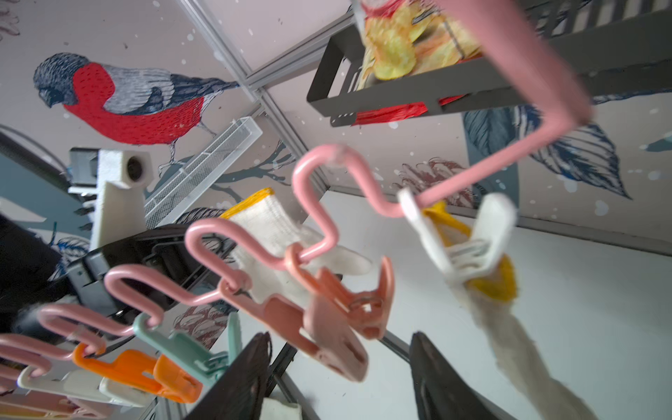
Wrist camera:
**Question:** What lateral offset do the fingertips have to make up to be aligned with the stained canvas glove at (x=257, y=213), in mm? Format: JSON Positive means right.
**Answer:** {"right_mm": -70}

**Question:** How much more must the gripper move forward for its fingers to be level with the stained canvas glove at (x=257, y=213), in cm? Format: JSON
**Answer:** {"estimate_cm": 11.5}

